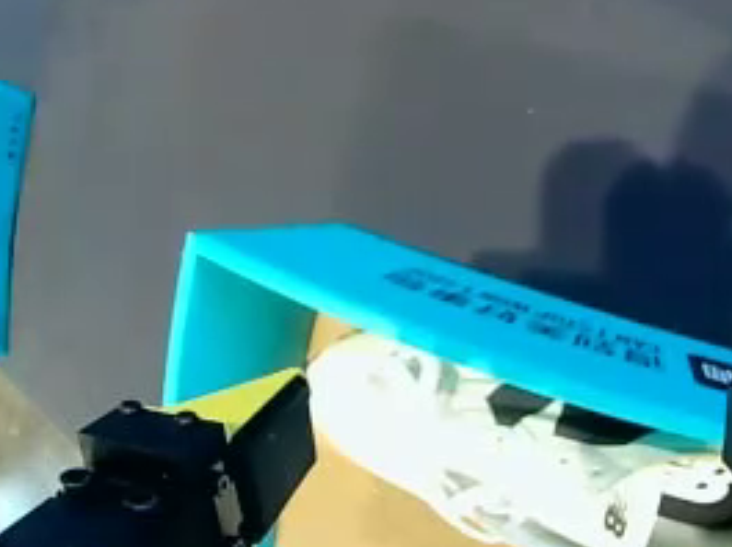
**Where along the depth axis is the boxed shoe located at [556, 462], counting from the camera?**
0.25 metres

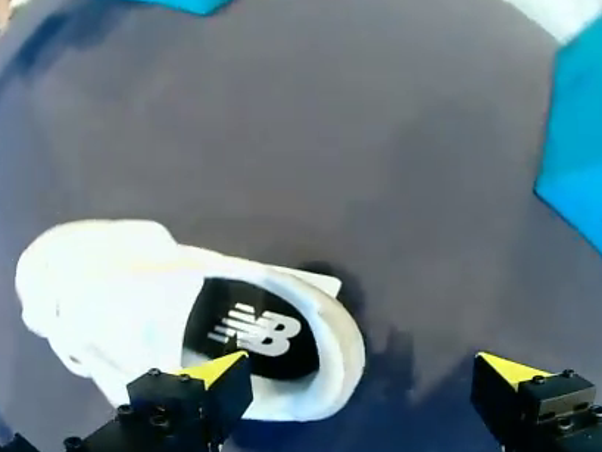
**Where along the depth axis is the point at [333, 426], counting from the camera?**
0.22 metres

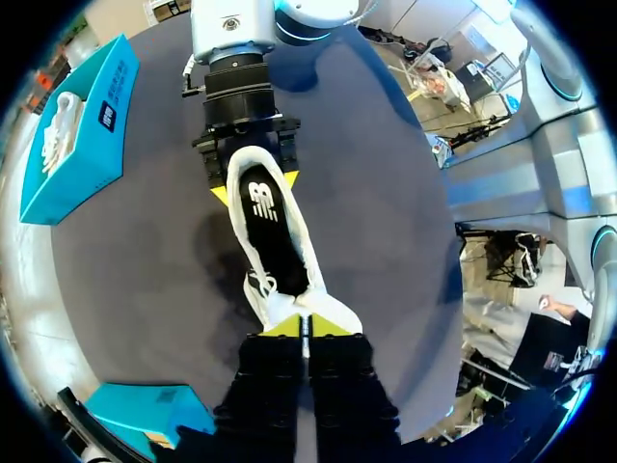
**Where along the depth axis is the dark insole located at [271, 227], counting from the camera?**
0.27 metres

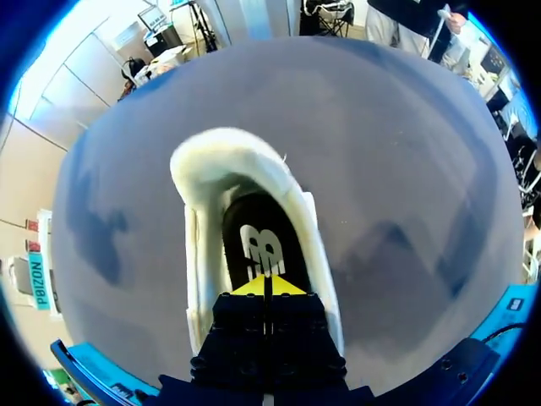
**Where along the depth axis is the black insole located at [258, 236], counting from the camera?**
0.12 metres

